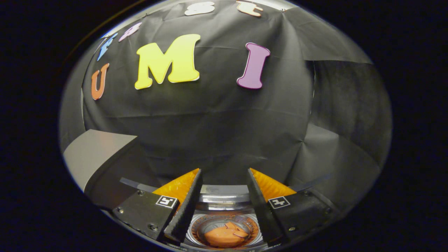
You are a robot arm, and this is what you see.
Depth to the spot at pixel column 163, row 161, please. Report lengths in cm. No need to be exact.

About 66 centimeters.

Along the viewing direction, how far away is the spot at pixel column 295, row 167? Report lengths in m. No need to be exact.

About 0.57 meters.

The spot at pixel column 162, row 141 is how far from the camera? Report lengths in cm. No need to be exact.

About 59 centimeters.

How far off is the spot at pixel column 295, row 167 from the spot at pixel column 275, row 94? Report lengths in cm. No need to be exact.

About 52 centimeters.

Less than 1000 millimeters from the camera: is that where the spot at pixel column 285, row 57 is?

Yes.

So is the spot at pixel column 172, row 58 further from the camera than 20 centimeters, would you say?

Yes.

